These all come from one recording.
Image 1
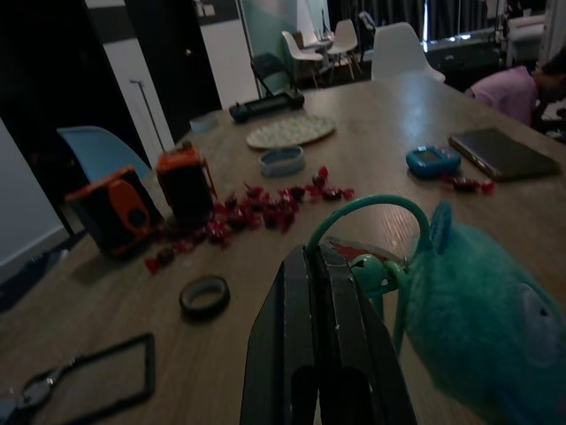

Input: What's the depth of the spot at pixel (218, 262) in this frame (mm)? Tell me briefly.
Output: 396 millimeters.
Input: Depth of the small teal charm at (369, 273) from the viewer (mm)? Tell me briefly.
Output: Roughly 108 millimeters.
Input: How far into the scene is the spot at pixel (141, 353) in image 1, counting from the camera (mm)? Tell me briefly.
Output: That's 302 millimeters.
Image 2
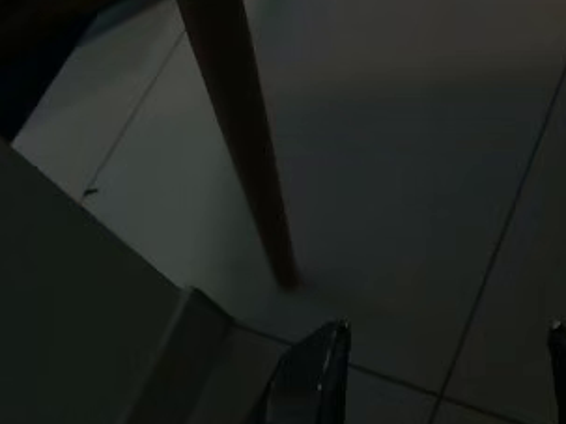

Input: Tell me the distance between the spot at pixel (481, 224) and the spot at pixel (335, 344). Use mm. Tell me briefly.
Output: Roughly 752 millimeters in a straight line.
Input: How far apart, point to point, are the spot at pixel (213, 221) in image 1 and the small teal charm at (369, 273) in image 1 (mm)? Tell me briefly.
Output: About 390 millimeters apart.
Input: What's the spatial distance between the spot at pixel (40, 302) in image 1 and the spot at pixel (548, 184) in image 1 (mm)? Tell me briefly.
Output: Best guess: 607 millimeters.
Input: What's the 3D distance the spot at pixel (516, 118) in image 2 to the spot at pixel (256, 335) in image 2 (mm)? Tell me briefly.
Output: approx 402 millimeters
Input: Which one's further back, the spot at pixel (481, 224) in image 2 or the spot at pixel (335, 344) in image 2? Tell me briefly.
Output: The spot at pixel (481, 224) in image 2, by depth.
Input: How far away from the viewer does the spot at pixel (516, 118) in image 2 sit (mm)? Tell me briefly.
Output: Around 865 millimeters.
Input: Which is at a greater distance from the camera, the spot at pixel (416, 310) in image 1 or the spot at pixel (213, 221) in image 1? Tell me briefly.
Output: Probably the spot at pixel (213, 221) in image 1.
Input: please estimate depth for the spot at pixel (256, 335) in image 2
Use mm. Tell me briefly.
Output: 849 millimeters from the camera.
